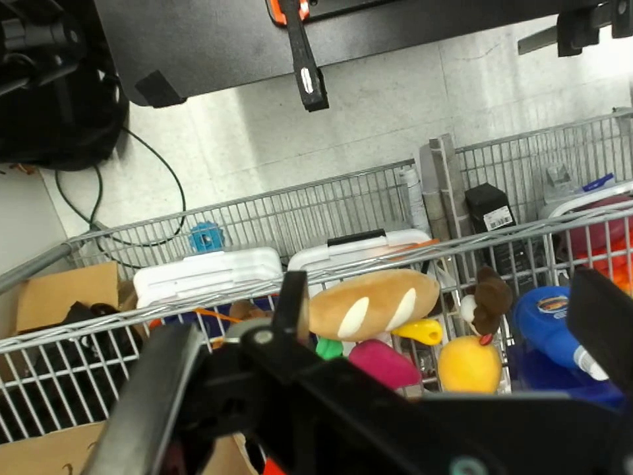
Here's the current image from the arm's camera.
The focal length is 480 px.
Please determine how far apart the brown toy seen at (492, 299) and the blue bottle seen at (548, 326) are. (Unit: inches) 2.2 in
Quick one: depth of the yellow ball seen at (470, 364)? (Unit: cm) 47.6 cm
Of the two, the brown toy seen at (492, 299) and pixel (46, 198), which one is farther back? pixel (46, 198)
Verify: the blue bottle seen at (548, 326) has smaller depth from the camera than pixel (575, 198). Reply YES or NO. YES
